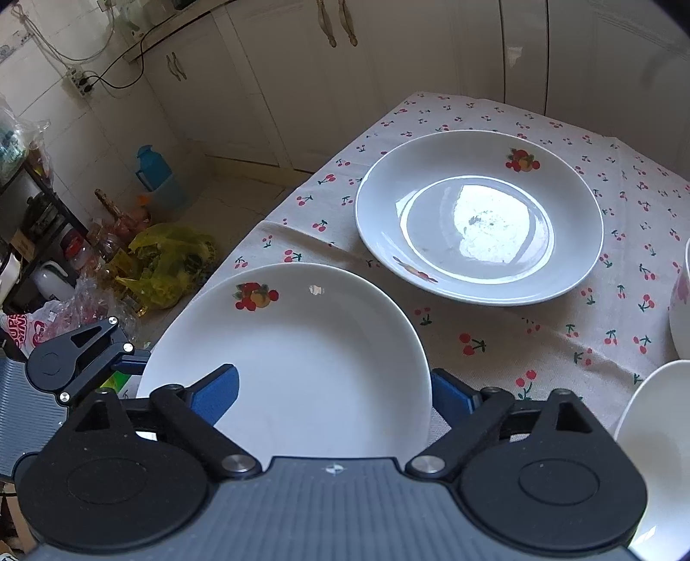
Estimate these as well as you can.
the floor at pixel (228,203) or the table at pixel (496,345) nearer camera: table
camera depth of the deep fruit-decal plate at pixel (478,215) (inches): 8.8
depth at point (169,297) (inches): 39.0
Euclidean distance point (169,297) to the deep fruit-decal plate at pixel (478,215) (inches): 40.1
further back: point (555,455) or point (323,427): point (323,427)
